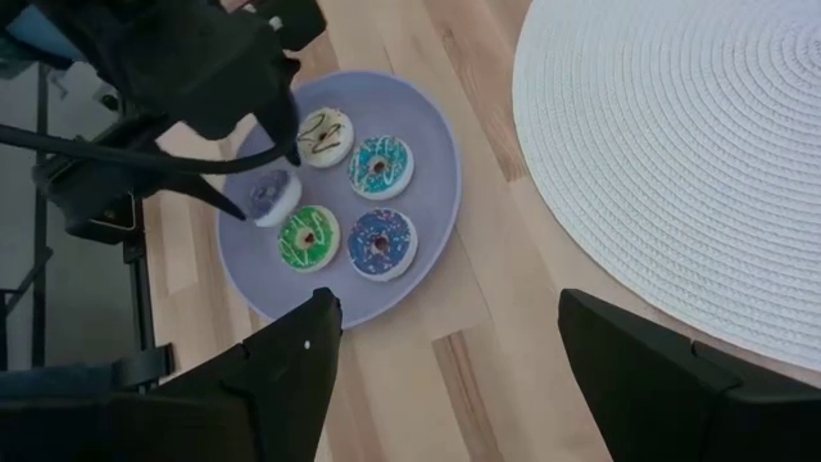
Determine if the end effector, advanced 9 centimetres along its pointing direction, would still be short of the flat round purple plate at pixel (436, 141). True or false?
True
